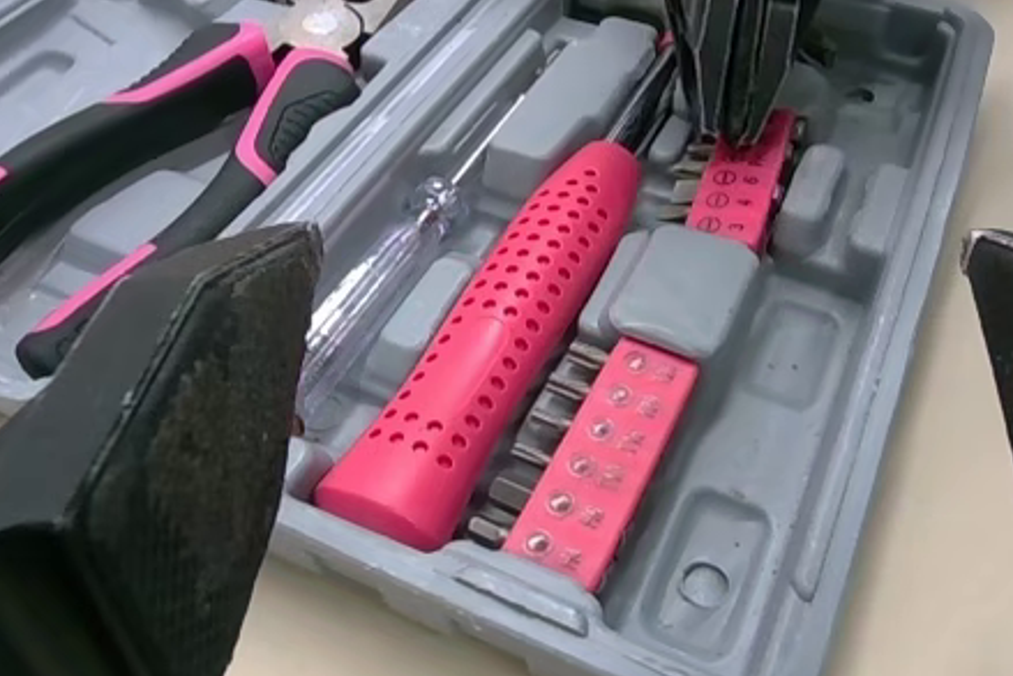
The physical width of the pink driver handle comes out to 2.0 cm.
